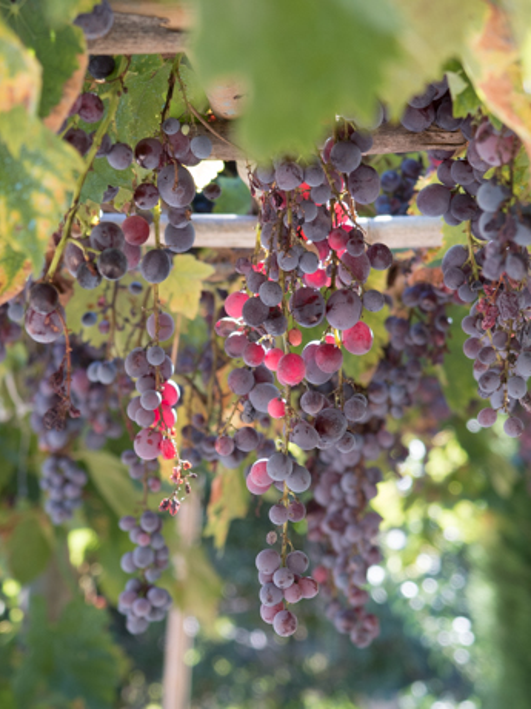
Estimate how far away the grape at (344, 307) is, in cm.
70.1
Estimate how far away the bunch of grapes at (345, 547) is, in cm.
128.4
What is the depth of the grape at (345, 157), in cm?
70.7
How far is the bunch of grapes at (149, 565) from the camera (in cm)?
113.4
